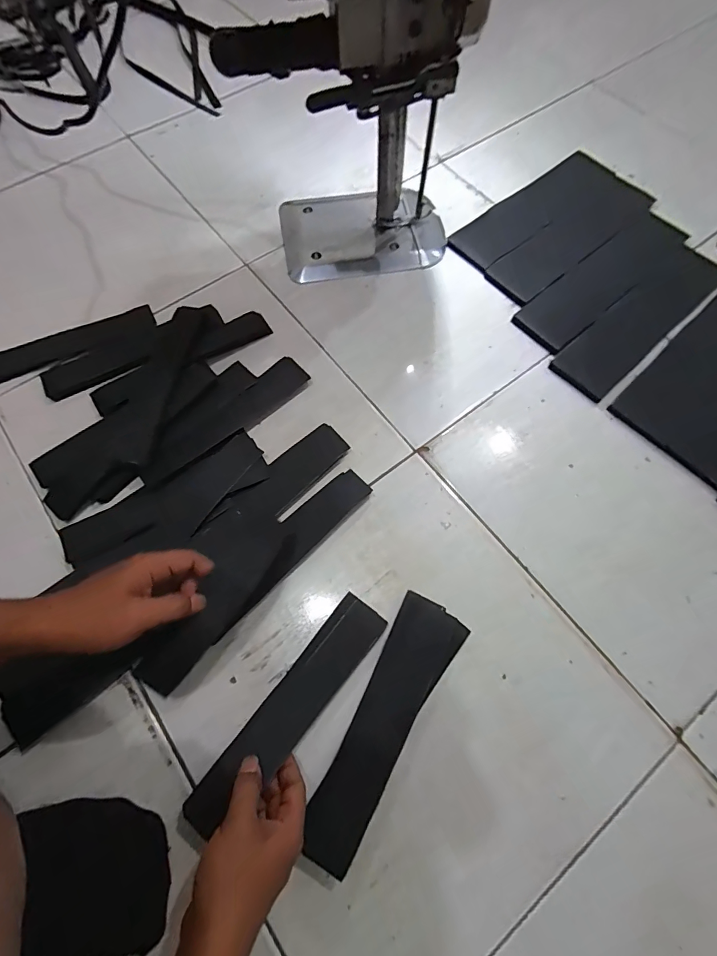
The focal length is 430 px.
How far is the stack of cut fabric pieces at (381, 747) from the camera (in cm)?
41.3
